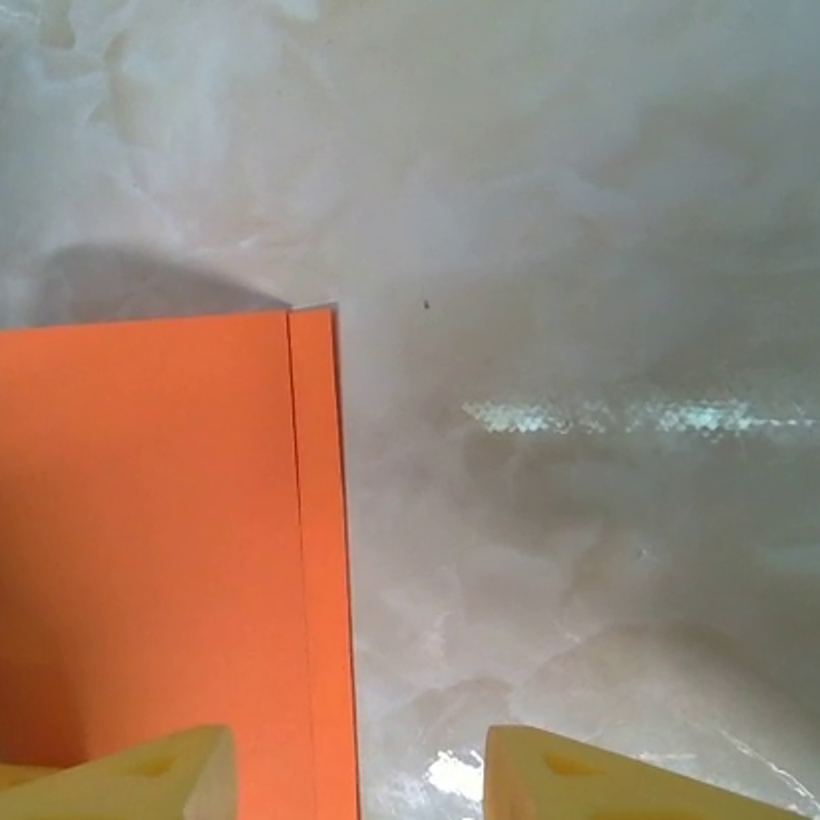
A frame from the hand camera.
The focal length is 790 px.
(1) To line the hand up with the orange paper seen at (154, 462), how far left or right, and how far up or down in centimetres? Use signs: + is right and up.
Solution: (-3.8, +0.9)
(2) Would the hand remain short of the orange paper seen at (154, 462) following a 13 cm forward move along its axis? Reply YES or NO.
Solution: NO
